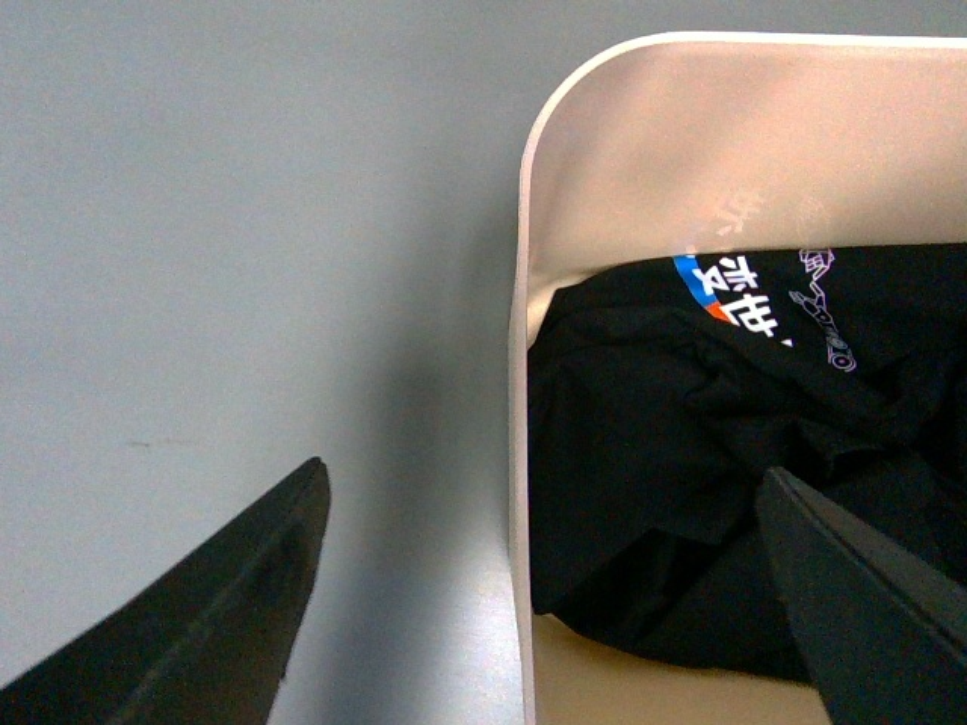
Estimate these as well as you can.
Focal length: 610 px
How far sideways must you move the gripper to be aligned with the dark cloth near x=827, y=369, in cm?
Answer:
right by 18.2 cm
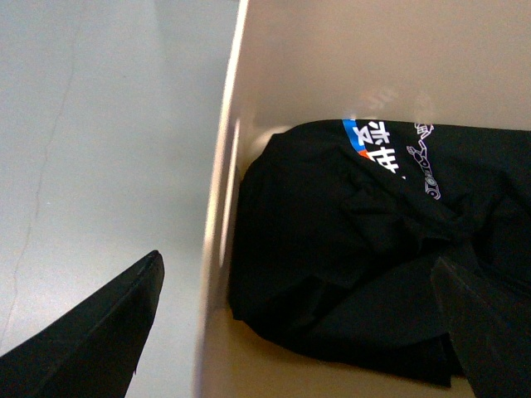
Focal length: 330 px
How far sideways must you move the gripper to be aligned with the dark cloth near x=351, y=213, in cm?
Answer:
right by 6.9 cm
